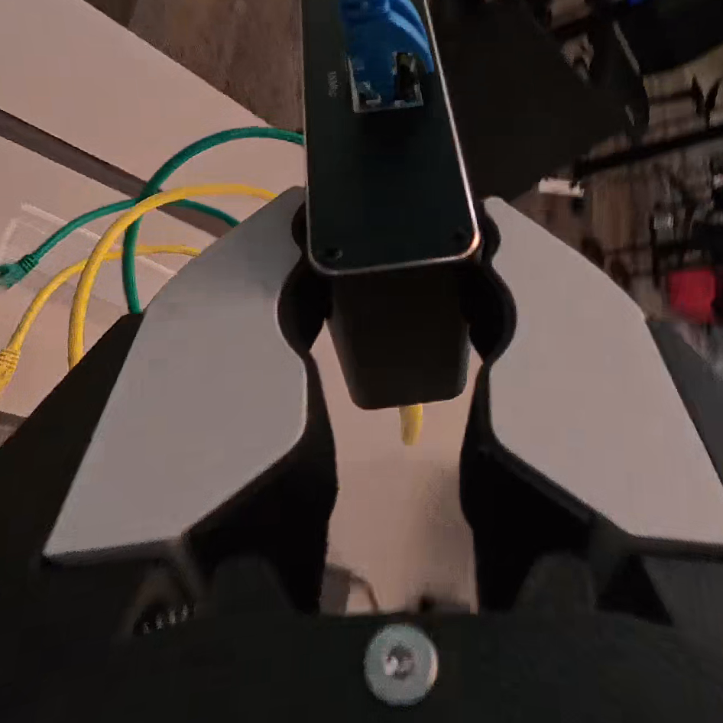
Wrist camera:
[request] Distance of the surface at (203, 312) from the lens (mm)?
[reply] 97 millimeters.
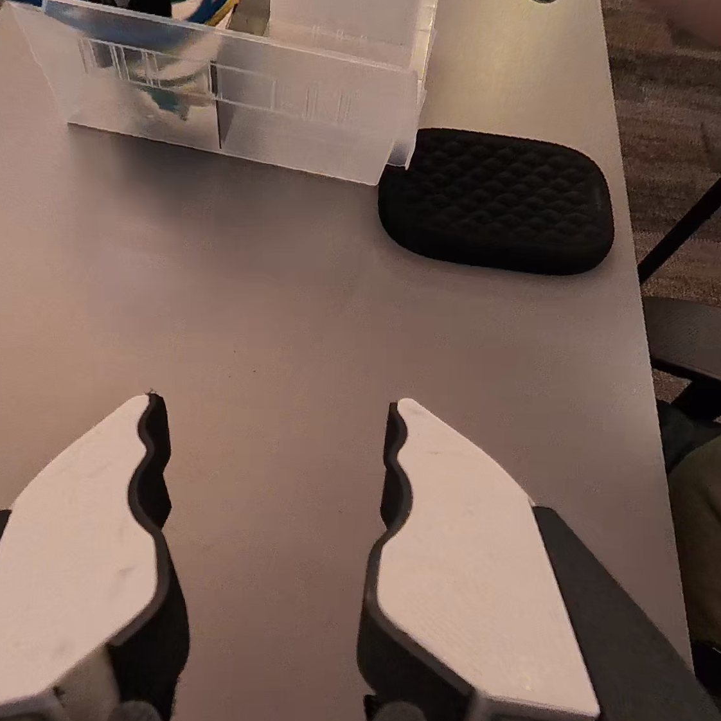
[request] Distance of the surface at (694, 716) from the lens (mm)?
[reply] 61 millimeters.
